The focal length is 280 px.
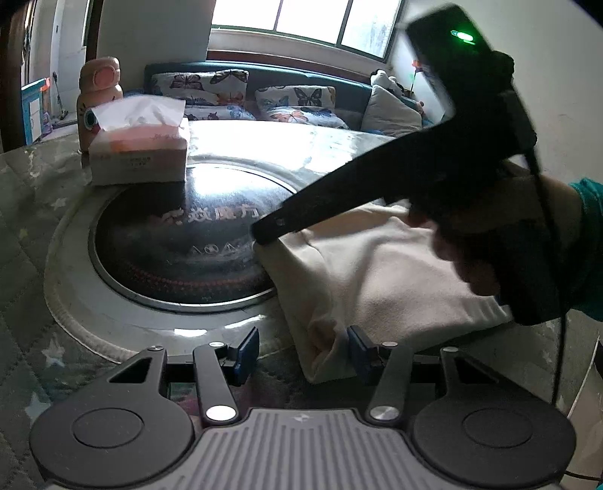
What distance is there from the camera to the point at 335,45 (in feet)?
7.32

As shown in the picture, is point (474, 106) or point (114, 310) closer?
point (474, 106)

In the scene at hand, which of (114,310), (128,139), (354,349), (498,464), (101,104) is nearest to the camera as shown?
(498,464)

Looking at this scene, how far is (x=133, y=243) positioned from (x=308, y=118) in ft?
5.48

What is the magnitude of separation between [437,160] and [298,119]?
169.0 cm

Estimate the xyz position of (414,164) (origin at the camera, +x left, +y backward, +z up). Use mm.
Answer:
(-44, -100, 40)

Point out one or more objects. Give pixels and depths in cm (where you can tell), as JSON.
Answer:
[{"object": "black glass cooktop", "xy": [181, 245]}, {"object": "cream garment", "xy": [376, 279], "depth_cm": 21.0}]

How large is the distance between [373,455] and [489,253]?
124 millimetres

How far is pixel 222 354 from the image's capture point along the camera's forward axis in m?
0.10

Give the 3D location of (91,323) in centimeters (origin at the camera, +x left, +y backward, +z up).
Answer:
(14.9, -15.2, -4.1)

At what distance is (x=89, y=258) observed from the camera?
0.19m

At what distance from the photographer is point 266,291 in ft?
0.70

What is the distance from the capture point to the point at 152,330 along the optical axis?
0.543 ft

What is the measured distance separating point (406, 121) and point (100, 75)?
2312 mm

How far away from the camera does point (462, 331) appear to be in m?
0.19

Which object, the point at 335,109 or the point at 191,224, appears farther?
the point at 335,109

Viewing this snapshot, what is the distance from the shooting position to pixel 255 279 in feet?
0.73

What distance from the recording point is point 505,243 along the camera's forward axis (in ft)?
0.38
